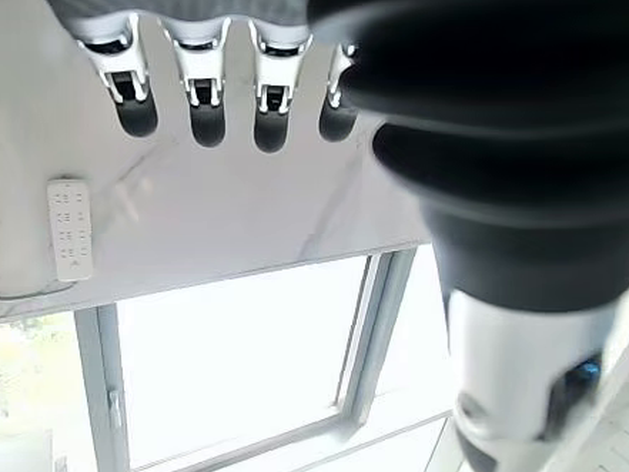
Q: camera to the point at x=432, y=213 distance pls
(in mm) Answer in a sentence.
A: Measured from the camera, the point at x=432, y=213 is 67 mm away.
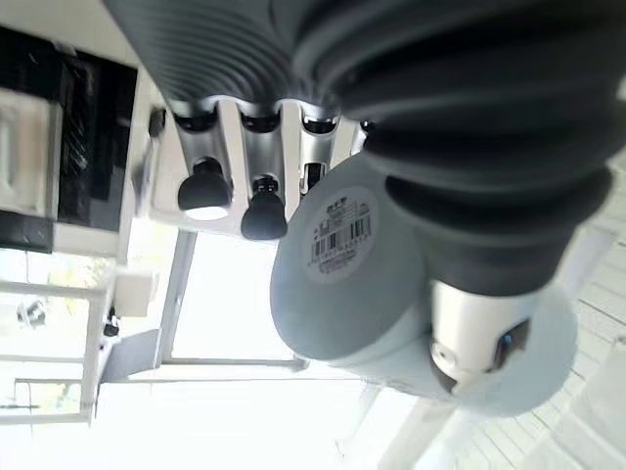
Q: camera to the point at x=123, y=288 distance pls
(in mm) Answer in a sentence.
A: Measured from the camera, the point at x=123, y=288 is 1301 mm away.
